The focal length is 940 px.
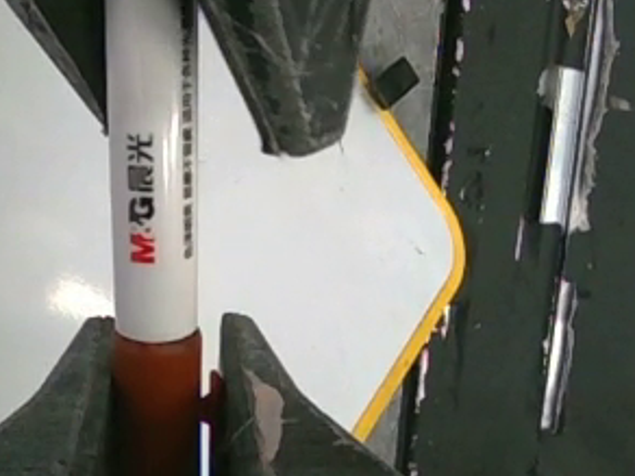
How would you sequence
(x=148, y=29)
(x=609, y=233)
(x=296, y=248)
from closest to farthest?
(x=148, y=29) < (x=296, y=248) < (x=609, y=233)

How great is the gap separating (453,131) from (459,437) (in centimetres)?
14.3

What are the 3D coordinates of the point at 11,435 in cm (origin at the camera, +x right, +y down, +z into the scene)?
(-3.2, 2.0, 9.4)

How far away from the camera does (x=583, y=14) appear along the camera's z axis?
430mm

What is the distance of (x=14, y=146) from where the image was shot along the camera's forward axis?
25.9 centimetres

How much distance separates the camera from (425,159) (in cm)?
42.8

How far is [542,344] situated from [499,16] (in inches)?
5.96

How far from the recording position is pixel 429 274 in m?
0.384

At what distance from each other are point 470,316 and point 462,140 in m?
0.081

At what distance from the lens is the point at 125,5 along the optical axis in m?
0.096

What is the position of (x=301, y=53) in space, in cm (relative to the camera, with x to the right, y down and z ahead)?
(-0.2, -1.8, 9.2)

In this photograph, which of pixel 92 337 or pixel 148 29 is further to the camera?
pixel 92 337

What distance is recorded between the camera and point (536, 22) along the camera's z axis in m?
0.426

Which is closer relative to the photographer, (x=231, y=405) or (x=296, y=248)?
(x=231, y=405)

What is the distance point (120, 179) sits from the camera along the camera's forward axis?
4.01 inches

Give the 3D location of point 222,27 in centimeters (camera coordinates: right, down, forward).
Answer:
(-0.9, -2.0, 8.9)

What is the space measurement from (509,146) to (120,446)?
347 mm

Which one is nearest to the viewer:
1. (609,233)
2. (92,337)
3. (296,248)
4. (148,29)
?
(148,29)

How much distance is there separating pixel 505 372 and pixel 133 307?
0.367 meters

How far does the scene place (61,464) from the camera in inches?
3.46

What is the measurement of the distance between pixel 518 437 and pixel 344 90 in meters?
0.384

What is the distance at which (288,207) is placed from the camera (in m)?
0.335

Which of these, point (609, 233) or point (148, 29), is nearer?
point (148, 29)
